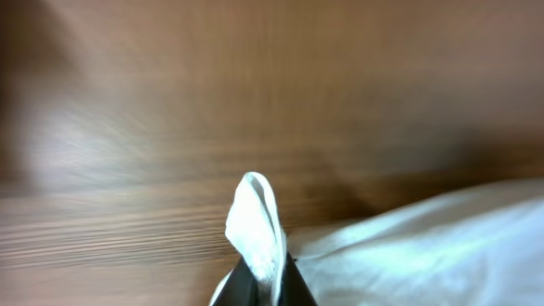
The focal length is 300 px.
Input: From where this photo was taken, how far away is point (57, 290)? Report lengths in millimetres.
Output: Approximately 158 mm.
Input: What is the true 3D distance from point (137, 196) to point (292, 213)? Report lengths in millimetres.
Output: 86 mm
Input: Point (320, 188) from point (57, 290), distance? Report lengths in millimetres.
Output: Estimated: 154 mm.
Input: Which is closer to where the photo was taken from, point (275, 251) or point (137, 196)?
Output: That would be point (275, 251).
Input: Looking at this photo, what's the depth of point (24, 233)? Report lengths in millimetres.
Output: It's roughly 157 mm from the lens.
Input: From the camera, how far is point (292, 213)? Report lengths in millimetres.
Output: 169 mm, roughly.
